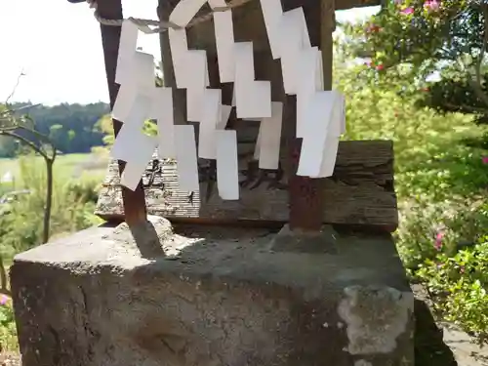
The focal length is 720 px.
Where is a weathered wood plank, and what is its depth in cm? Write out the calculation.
Pixel: (271, 196)
Opposite edges: (99, 199), (391, 184)
Span in the image = sqrt((391 - 99)^2 + (199 - 184)^2) = 292 px
Physical span ≈ 56.0 cm
Distance from the camera = focal length * physical span / span in the image = 720 * 56.0 / 292 = 138.1 cm
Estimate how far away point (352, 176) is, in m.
1.368
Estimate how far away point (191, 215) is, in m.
1.428
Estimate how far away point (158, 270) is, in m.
1.234
